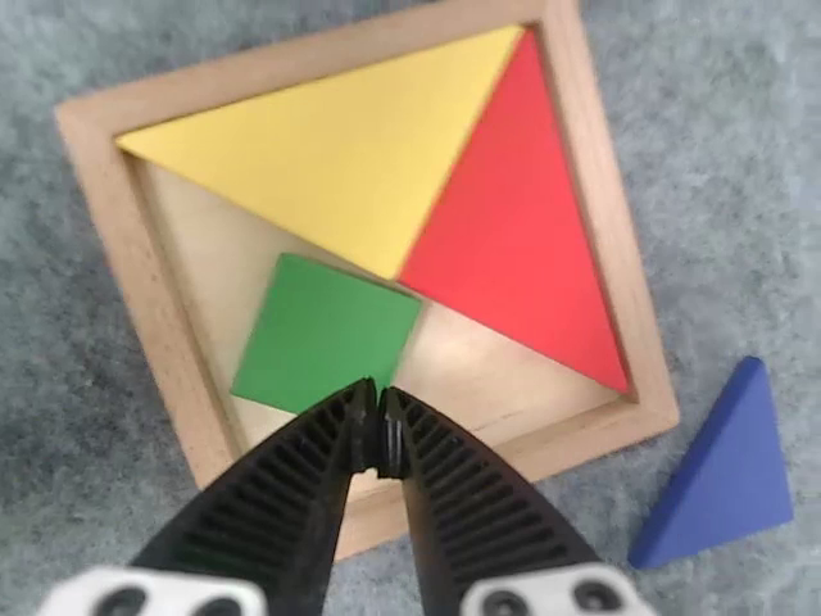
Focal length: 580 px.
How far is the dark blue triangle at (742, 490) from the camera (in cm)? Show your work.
True span: about 3.5 cm
Edge pixels: (684, 455), (789, 519)
Apparent span = sqrt((789 - 684)^2 + (519 - 455)^2) = 123 px
Depth = focal length * true span / apparent span = 580 * 3.5 / 123 = 16.5 cm
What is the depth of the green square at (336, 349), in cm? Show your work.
True span: about 3.4 cm
Edge pixels: (257, 322), (394, 370)
Apparent span = sqrt((394 - 257)^2 + (370 - 322)^2) = 145 px
Depth = focal length * true span / apparent span = 580 * 3.4 / 145 = 13.6 cm
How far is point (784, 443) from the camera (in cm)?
17.3
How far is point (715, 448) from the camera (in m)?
0.16
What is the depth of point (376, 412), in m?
0.13
